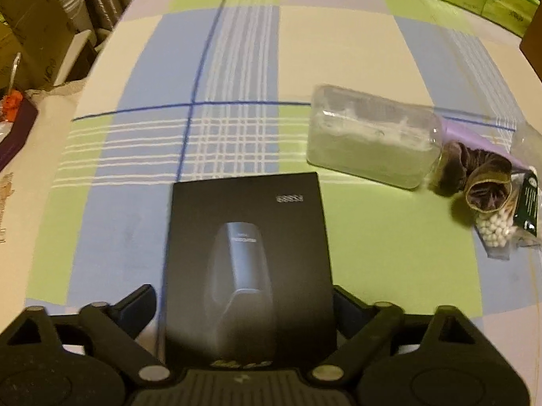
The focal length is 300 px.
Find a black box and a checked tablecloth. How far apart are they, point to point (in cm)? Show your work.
Black box: pixel (247, 258), depth ≈ 12.3 cm
Checked tablecloth: pixel (366, 56), depth ≈ 24.7 cm
Difference in the image plane ≈ 21.7 cm
Depth difference = 24.7 - 12.3 = 12.4 cm
Total distance = √(difference in the image plane² + depth difference²) = √(21.7² + 12.4²) = 25.0 cm
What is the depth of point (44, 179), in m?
0.58
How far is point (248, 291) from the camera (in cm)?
11.7
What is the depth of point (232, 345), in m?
0.11
